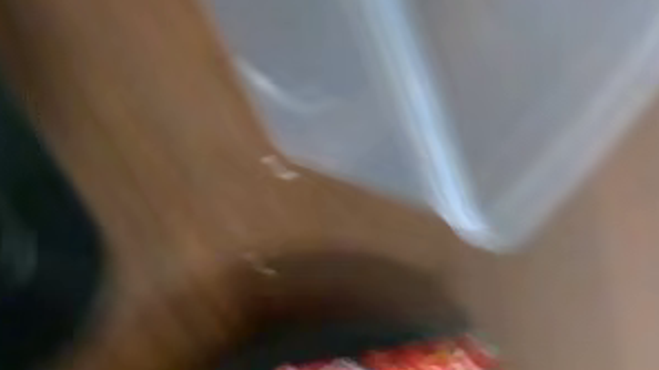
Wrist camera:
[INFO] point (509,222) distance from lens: 8 inches
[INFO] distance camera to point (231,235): 11 inches
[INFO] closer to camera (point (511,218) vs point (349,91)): point (511,218)
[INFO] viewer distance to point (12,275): 8 inches
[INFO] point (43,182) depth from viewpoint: 9 inches
